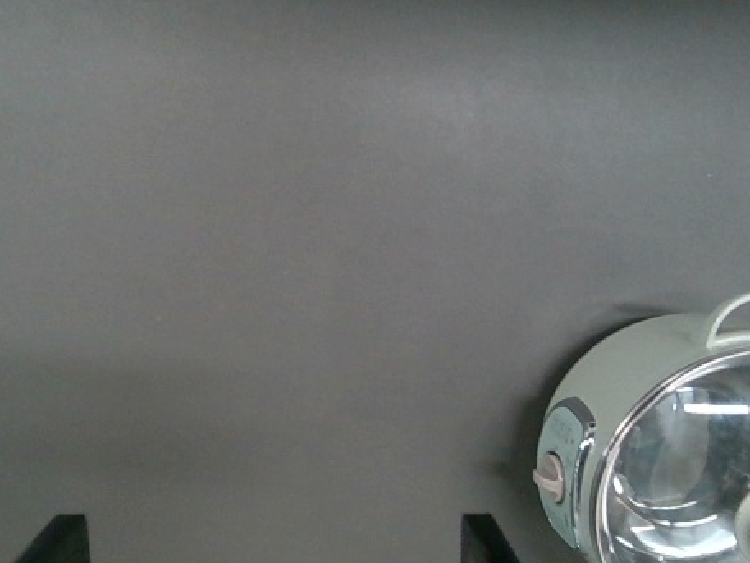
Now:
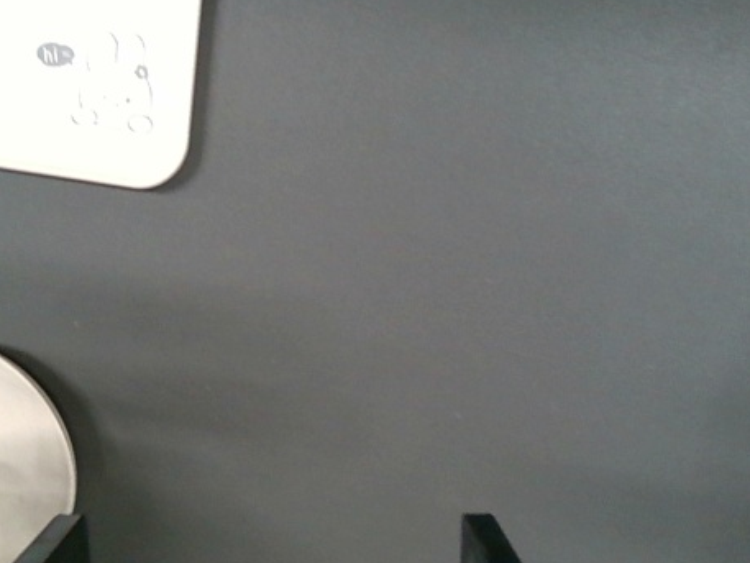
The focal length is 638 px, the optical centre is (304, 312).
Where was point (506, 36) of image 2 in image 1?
[161, 45]
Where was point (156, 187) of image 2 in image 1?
out of view
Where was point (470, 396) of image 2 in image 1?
[165, 304]
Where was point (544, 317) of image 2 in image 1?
[209, 242]
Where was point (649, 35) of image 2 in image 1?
[253, 44]
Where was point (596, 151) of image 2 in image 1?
[229, 123]
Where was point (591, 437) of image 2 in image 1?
[252, 329]
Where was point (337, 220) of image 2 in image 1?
[57, 178]
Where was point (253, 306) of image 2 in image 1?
[1, 246]
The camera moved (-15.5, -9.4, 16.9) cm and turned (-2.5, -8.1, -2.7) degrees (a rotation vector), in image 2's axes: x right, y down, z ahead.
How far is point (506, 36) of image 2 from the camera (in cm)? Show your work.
In image 1: (161, 45)
Lens distortion: small
Corrected for the turn = (161, 45) rotated by (2.5, 8.1, 2.7) degrees = (265, 13)
Shift in x = 265 - 506 = -241 px
Pixels from centre = 265 - 304 = -39 px
Depth = (focal length · move right - pixels from centre · move ahead) / shift = (638 · (-15.5) - (-39) · 16.9) / (-241) = (-9889 - (-659.1)) / (-241) = -9229.9 / (-241) = 38.3 cm
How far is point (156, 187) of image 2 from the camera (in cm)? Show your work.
In image 1: out of view, so can't triangulate
Depth by eye ≈ 43.8 cm
